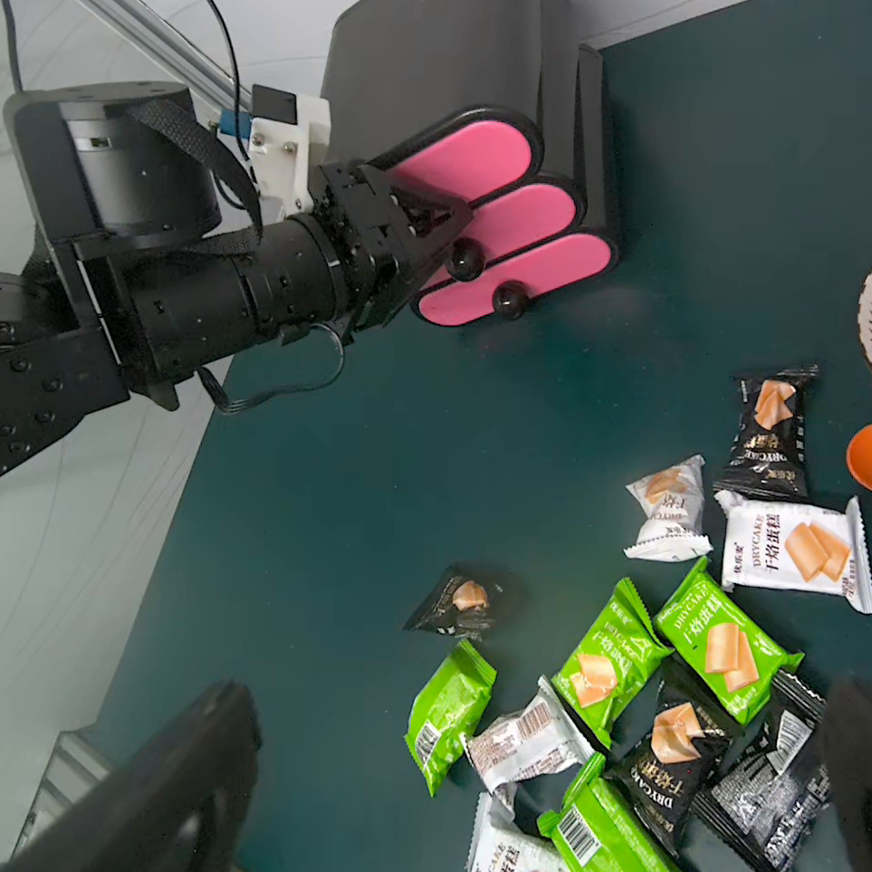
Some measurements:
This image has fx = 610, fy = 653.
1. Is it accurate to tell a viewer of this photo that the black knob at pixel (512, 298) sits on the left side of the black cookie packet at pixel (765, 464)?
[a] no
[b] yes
[b] yes
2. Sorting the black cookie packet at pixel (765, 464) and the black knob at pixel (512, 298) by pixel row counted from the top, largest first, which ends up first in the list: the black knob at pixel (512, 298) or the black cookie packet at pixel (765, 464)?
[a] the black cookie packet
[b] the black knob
[a] the black cookie packet
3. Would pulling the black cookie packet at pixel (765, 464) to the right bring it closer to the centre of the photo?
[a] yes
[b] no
[b] no
